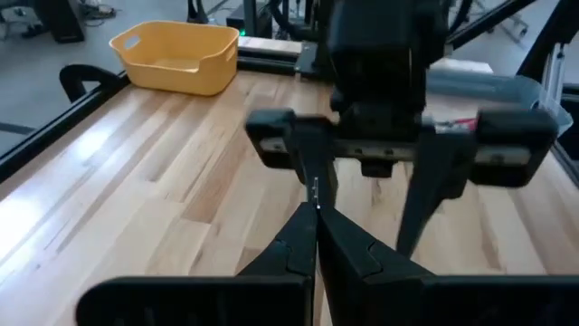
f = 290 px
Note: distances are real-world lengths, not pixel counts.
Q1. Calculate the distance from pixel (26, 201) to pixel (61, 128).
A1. The distance is about 13.6 cm.

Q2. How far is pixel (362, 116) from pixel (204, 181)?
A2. Around 25.1 cm.

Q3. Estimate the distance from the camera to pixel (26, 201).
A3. Close to 34.2 cm.

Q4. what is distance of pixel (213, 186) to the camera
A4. It's about 37.0 cm away.

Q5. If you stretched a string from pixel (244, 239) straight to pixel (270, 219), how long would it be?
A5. Estimated: 3.8 cm.

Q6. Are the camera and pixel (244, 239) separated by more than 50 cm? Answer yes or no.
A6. no

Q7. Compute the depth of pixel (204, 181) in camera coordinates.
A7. 37.5 cm or so.

